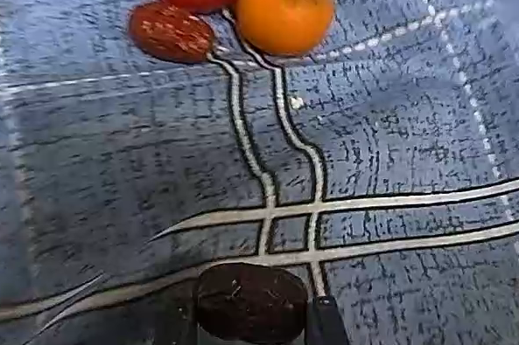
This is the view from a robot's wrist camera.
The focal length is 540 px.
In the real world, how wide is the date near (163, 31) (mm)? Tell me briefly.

The date near (163, 31): about 18 mm.

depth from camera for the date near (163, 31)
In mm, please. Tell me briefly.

I'd say 166 mm.

